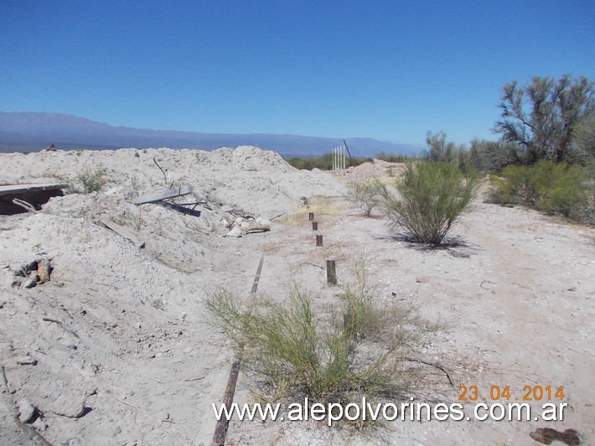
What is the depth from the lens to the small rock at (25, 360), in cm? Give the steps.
Edge pixels: (16, 360), (37, 360)
True size parallel to the image plane ≈ 17.0 cm
Size in pixels = 37 − 16 = 21 px
Focal length ≈ 410 px
Depth = focal length × true size ÷ size in pixels = 410 × 17.0 ÷ 21 = 331.9 cm
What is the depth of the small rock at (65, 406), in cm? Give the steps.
Edge pixels: (50, 405), (84, 410)
True size parallel to the image plane ≈ 26.6 cm
Size in pixels = √((84 − 50)² + (410 − 405)²) = 34 px
Depth = focal length × true size ÷ size in pixels = 410 × 26.6 ÷ 34 = 320.8 cm
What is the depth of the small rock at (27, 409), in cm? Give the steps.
Edge pixels: (24, 398), (24, 422)
True size parallel to the image plane ≈ 17.6 cm
Size in pixels = 422 − 398 = 24 px
Depth = focal length × true size ÷ size in pixels = 410 × 17.6 ÷ 24 = 300.7 cm
